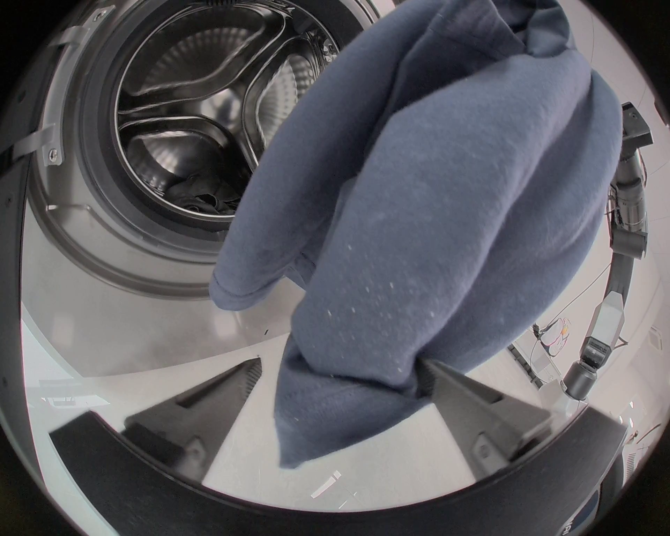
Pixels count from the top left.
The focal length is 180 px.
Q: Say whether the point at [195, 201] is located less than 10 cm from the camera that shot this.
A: no
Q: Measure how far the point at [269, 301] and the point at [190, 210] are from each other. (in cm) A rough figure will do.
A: approx. 20 cm
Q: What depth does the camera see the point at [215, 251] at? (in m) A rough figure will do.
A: approx. 0.19 m
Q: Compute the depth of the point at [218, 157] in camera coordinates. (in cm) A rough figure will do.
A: approx. 33 cm
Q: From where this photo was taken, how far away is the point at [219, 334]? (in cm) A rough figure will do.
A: approx. 30 cm
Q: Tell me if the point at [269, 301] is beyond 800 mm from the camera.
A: no
